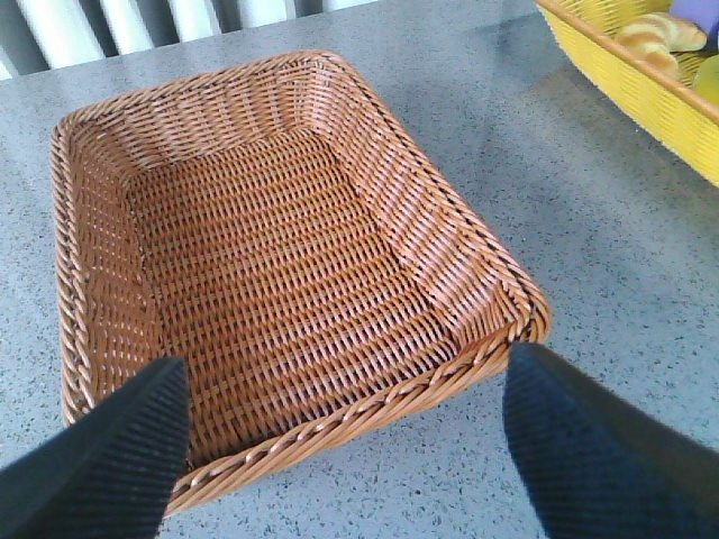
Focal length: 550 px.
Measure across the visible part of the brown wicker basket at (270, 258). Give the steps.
Physical span ~ 24.1 cm
Edge pixels: (62, 340), (444, 177)
Span in the image = sqrt((444 - 62)**2 + (340 - 177)**2) = 415 px
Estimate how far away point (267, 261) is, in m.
0.392
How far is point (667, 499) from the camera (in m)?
0.064
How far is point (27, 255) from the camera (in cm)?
42.6
